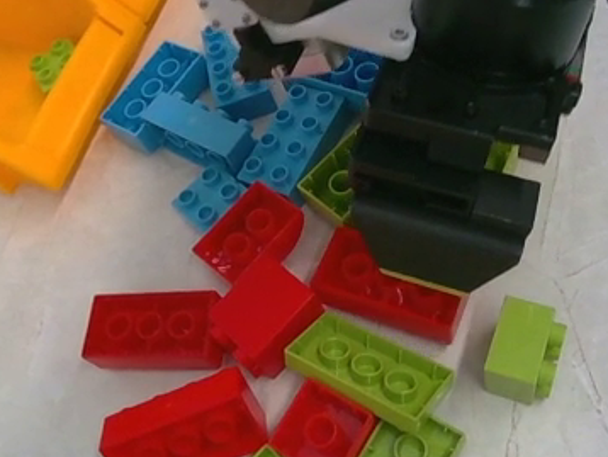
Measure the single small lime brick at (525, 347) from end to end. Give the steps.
True span ≈ 4.0 cm
Opposite edges: (511, 400), (538, 303)
Span in pixels = sqrt((538 - 511)^2 + (400 - 303)^2) = 101 px
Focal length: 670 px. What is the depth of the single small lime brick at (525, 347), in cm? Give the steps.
Distance from the camera = focal length * true span / span in pixels = 670 * 4.0 / 101 = 26.5 cm
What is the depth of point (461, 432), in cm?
25.8
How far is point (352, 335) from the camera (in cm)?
28.7
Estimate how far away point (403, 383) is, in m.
0.271
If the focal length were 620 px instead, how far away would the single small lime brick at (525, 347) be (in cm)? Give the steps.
Distance from the camera = focal length * true span / span in pixels = 620 * 4.0 / 101 = 24.6 cm
